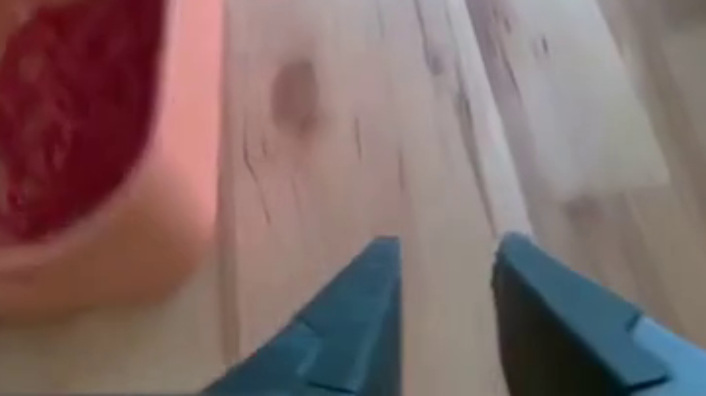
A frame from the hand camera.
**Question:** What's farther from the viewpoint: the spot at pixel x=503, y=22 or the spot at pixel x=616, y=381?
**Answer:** the spot at pixel x=503, y=22

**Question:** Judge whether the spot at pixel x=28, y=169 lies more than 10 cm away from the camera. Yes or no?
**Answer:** yes

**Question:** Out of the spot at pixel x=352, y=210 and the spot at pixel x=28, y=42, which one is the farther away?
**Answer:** the spot at pixel x=28, y=42

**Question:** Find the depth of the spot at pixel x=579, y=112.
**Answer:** 19.6 cm

